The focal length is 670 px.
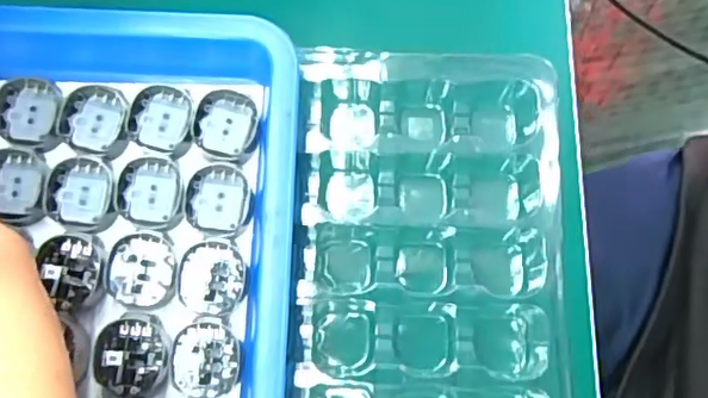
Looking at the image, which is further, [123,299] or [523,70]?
[523,70]

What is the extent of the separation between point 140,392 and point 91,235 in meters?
0.062

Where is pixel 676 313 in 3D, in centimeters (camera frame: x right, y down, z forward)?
(16.9, 6.0, 35.2)

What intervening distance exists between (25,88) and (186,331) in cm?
11.9

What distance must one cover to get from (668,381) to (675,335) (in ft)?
0.080

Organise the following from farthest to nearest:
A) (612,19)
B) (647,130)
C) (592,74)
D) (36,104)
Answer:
(647,130) → (592,74) → (612,19) → (36,104)

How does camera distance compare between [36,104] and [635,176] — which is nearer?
[36,104]

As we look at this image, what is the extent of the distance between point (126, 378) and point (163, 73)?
0.123 meters

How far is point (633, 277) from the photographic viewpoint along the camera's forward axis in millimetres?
357

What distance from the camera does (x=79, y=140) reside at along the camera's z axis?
0.873 feet

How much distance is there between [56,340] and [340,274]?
0.135 metres

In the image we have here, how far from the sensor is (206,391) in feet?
0.794

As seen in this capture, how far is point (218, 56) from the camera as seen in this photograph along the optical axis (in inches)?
11.09

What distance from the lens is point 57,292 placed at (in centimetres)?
24.8

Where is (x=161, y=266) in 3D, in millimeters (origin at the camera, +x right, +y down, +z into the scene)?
(-72, 25, 252)

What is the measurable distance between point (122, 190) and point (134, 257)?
28mm

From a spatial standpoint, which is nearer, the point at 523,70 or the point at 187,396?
the point at 187,396

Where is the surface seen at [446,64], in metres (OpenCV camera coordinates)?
(0.039, -0.057, 0.284)

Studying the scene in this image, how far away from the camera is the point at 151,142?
10.52 inches

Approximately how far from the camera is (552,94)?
0.908 feet

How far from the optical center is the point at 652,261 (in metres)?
0.357

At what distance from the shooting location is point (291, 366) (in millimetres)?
255

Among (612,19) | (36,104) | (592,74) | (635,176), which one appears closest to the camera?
(36,104)
